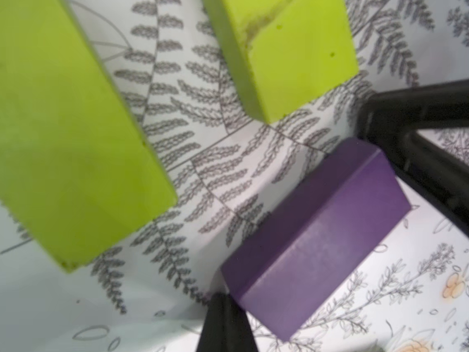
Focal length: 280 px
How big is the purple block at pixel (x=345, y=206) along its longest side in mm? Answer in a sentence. The span of the purple block at pixel (x=345, y=206) along its longest direction is 60 millimetres.
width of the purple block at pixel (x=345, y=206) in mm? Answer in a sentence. The purple block at pixel (x=345, y=206) measures 31 millimetres across.
